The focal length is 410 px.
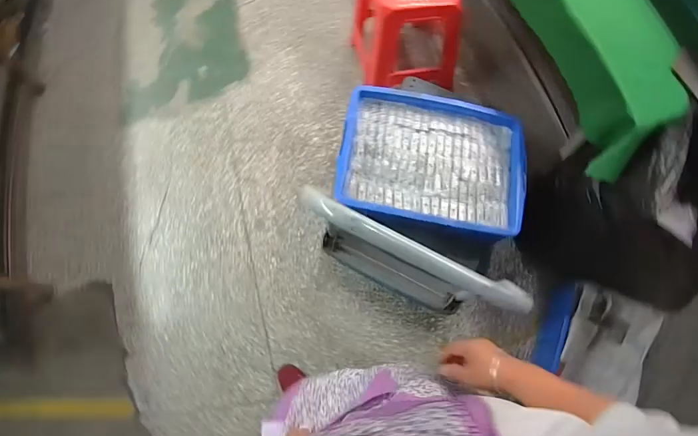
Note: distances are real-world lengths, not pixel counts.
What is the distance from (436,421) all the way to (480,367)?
248mm

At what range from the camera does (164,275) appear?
1375 millimetres

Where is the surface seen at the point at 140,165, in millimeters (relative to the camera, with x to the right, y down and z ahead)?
(-829, -217, 1485)

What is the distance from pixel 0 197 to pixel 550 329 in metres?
2.363

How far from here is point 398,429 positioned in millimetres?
279

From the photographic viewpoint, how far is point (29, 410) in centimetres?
127.0

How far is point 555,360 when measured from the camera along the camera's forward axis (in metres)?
1.104

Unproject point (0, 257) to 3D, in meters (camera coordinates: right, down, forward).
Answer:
(-1.584, 0.184, 1.376)

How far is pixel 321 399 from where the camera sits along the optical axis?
2.355 feet

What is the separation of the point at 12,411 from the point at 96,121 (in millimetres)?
1456

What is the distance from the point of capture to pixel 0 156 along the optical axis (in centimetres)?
143.7

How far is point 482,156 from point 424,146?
0.184 meters

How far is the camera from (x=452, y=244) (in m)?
1.202

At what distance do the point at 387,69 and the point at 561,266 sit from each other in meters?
0.900

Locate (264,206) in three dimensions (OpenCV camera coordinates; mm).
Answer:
(-301, -42, 1434)

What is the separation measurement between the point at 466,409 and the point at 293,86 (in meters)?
1.466

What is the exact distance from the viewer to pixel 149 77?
5.182 ft

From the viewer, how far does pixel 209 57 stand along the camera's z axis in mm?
1602
